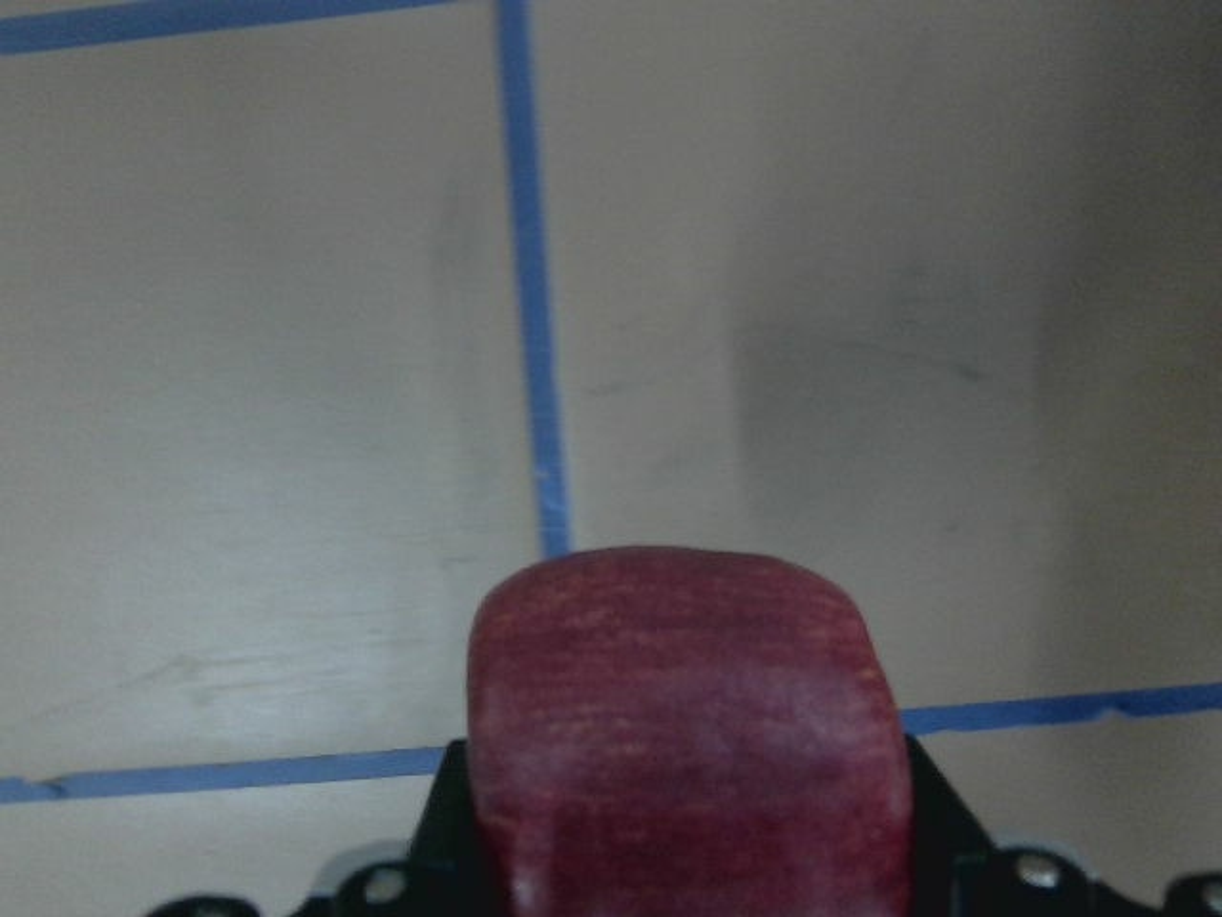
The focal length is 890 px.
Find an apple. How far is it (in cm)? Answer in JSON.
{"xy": [684, 753], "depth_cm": 13.8}
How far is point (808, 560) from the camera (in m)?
0.285
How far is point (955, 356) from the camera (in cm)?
27.1
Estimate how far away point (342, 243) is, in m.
0.266
